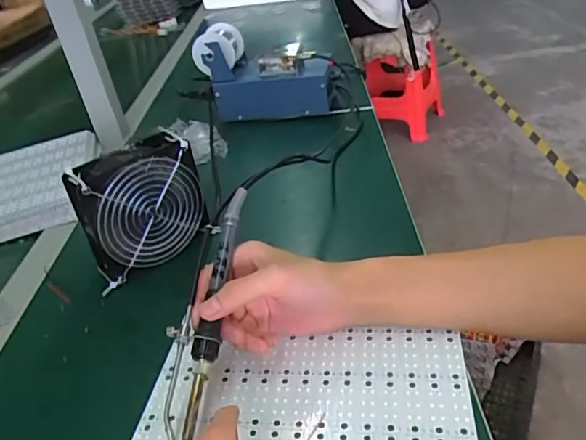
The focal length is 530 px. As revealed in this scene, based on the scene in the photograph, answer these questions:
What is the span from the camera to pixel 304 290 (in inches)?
15.46

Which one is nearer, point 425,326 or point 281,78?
point 425,326

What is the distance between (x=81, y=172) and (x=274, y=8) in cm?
128.8

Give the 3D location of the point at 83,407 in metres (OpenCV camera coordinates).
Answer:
(-0.168, 0.151, 0.422)

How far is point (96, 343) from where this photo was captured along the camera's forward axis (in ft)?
1.543

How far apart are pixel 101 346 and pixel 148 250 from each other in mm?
107

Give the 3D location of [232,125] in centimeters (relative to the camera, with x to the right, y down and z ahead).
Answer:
(-9.7, -15.0, 83.6)

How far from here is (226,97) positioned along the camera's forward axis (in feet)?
2.703

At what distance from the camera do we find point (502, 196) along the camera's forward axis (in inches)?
76.22

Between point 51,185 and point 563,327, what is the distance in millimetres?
605

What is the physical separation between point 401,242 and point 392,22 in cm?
196.9

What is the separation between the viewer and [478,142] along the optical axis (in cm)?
232.4

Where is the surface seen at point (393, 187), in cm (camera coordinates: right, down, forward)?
(13.4, -4.3, 70.7)

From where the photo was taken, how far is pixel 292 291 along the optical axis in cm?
38.9

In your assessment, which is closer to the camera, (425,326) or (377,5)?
(425,326)

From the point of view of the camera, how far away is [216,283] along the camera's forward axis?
1.312 feet

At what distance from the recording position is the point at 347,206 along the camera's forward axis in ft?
2.220

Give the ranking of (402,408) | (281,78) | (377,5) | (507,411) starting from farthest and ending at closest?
(377,5), (507,411), (281,78), (402,408)

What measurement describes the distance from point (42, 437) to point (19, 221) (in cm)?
32.6

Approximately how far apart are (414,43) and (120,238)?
2114 millimetres

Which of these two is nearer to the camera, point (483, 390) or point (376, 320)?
point (376, 320)

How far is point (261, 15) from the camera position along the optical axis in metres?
1.566

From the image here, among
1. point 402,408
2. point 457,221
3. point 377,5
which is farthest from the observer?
point 377,5
